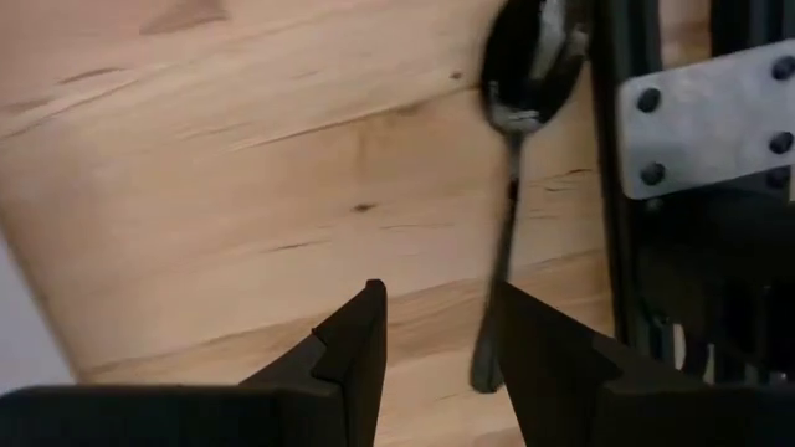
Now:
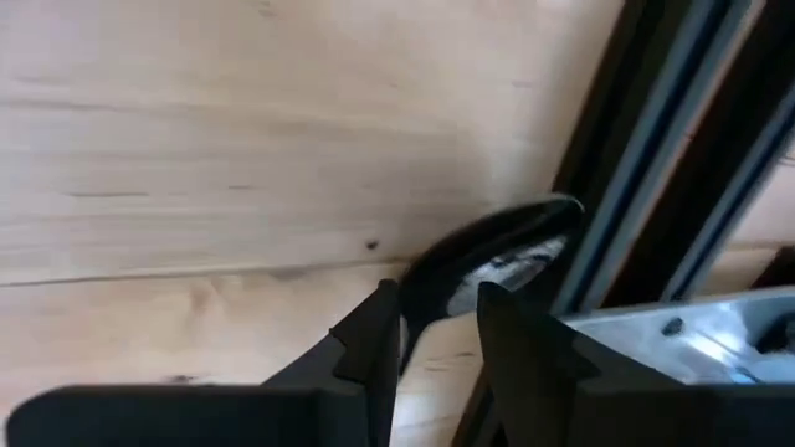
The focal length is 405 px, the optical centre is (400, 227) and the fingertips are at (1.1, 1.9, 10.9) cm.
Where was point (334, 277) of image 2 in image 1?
[437, 109]
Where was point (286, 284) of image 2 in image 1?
[409, 119]
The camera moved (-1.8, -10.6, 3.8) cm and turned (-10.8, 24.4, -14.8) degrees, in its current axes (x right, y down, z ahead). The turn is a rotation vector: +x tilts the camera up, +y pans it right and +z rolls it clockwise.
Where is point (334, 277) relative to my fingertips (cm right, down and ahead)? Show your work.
In image 1: (437, 109)
Lens distortion: small
Without the rotation = (437, 109) rotated by (10.8, -24.4, 14.8) degrees = (301, 5)
Disparity in y = 5 - 277 = -272 px
Pixels from centre = 5 - 227 = -222 px
Depth = (focal length · move down - pixels from centre · move ahead) / disparity = (405 · (-10.6) - (-222) · 3.8) / (-272) = (-4293 - (-843.6)) / (-272) = -3449.4 / (-272) = 12.7 cm
Right of the camera = (x - centre x) · depth / focal length = (334 - 400) · 12.7 / 405 = -2.1 cm
Down from the camera = (y - centre y) · depth / focal length = (277 - 227) · 12.7 / 405 = 1.6 cm
From the fingertips = (right, down, depth) - fingertips = (-2.1, 1.6, 12.7) - (1.1, 1.9, 10.9) = (-3.2, -0.3, 1.8) cm
Between the fingers? no
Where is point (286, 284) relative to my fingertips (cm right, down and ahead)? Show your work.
In image 1: (409, 119)
Lens distortion: small
Without the rotation = (409, 119) rotated by (10.8, -24.4, 14.8) degrees = (267, 3)
Disparity in y = 3 - 284 = -281 px
Pixels from centre = 3 - 227 = -224 px
Depth = (focal length · move down - pixels from centre · move ahead) / disparity = (405 · (-10.6) - (-224) · 3.8) / (-281) = (-4293 - (-851.2)) / (-281) = -3441.8 / (-281) = 12.2 cm
Right of the camera = (x - centre x) · depth / focal length = (286 - 400) · 12.2 / 405 = -3.4 cm
Down from the camera = (y - centre y) · depth / focal length = (284 - 227) · 12.2 / 405 = 1.7 cm
From the fingertips = (right, down, depth) - fingertips = (-3.4, 1.7, 12.2) - (1.1, 1.9, 10.9) = (-4.5, -0.2, 1.3) cm
Between the fingers? maybe
